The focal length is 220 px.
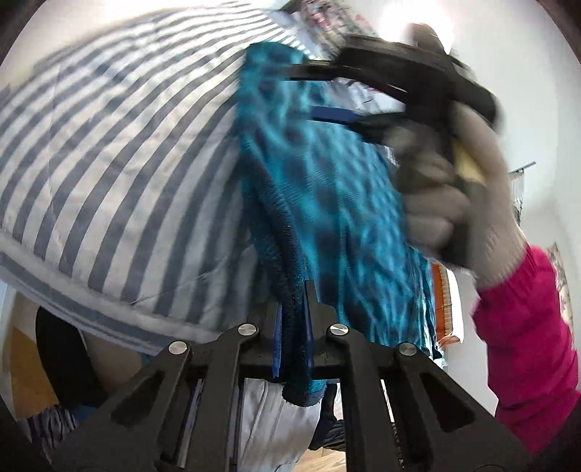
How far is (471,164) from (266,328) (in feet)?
0.54

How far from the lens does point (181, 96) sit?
0.518 feet

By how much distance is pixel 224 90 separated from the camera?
0.21 metres

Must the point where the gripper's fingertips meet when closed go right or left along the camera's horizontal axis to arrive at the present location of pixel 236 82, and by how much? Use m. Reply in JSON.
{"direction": "left", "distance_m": 0.065}

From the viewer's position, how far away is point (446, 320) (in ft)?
5.13

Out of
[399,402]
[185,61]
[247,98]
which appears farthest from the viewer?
[247,98]

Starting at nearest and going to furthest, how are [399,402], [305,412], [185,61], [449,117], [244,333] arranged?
[399,402] → [244,333] → [449,117] → [185,61] → [305,412]

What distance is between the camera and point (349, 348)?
0.07m

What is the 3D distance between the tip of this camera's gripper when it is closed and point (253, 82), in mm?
262

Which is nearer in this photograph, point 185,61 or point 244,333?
point 244,333

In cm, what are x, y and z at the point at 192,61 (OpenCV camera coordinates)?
(-10.4, -18.1, 17.2)

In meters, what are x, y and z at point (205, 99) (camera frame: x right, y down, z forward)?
(-0.083, -0.130, 0.182)

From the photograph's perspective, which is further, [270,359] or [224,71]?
[224,71]

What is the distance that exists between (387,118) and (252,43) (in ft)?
0.92

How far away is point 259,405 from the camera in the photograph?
0.33 m

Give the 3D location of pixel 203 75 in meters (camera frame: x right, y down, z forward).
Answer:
(-0.093, -0.166, 0.183)

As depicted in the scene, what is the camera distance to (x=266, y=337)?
3.24 inches

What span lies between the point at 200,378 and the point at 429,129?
20.1cm

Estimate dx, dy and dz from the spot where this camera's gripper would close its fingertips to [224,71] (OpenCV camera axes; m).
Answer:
(-0.079, -0.228, 0.082)

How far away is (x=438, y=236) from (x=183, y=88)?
248 mm

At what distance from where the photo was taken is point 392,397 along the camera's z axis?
0.190ft

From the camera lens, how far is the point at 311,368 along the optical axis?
0.07 metres

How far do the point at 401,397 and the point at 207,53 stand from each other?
33.0 cm

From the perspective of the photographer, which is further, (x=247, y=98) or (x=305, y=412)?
(x=305, y=412)

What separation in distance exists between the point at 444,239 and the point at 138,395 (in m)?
0.19

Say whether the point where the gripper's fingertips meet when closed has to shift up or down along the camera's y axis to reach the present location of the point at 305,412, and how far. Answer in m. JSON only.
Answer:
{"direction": "down", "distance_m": 0.377}

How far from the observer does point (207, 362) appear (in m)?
0.07
